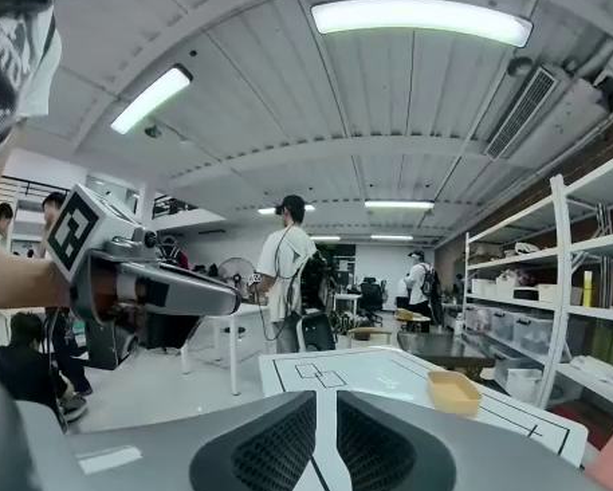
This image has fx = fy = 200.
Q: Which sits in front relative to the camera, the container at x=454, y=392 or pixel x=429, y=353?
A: container at x=454, y=392
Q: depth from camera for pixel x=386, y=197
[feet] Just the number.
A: 13.6
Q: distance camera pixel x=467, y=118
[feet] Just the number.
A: 5.7
